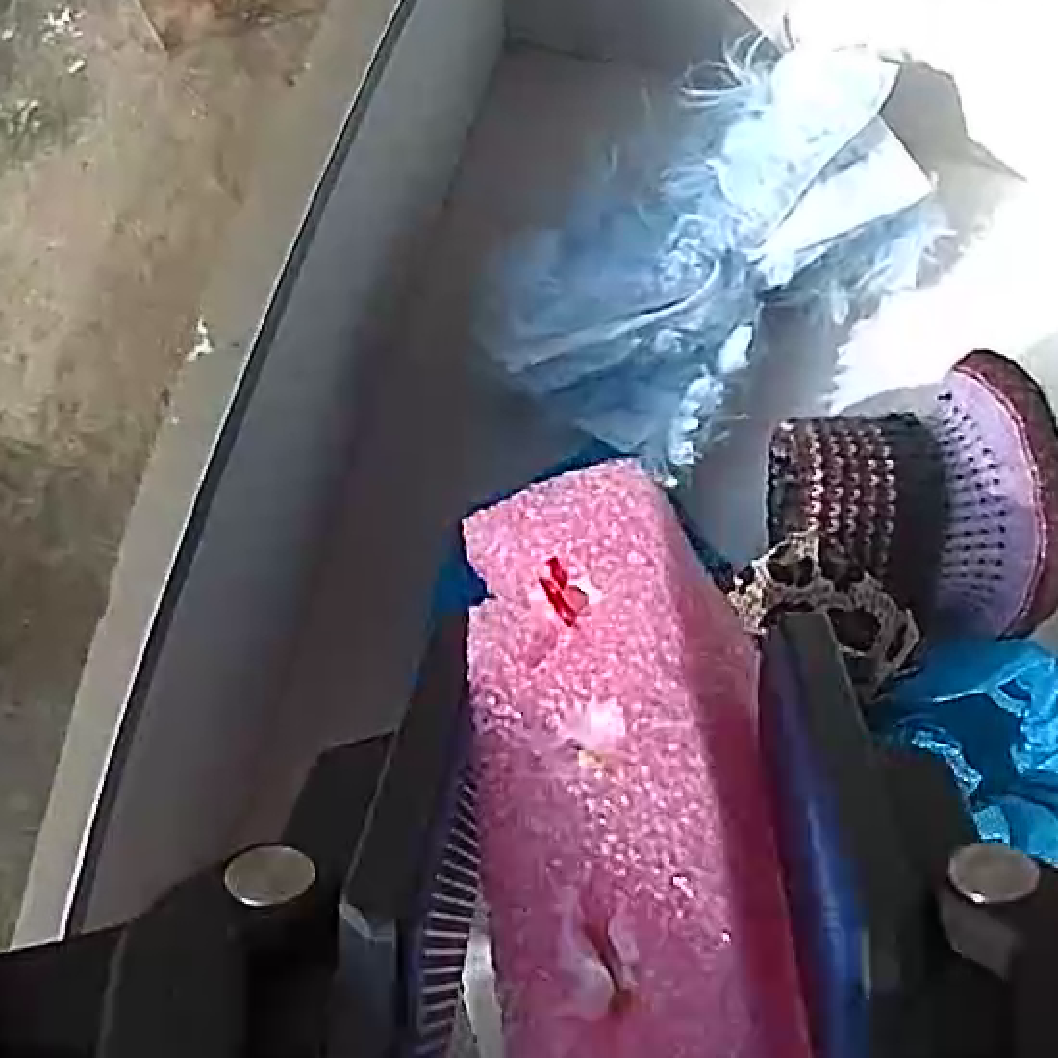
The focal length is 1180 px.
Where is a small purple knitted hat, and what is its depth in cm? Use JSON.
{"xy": [947, 504], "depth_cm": 26.3}
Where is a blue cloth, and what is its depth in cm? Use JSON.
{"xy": [991, 712], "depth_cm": 25.6}
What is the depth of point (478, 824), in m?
0.092
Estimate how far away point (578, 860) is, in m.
0.086
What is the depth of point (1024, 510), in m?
0.261
